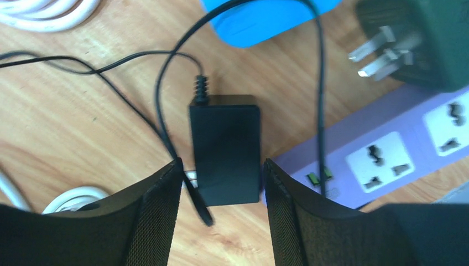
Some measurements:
- Which direction, right or left in the image, do you nudge the purple power strip to move it farther from the black adapter plug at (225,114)?
= right
- Suppose a hand presses on the camera-view left side of the purple power strip and shoves it sideways; will the purple power strip go toward the gripper or away from the gripper?
= away from the gripper
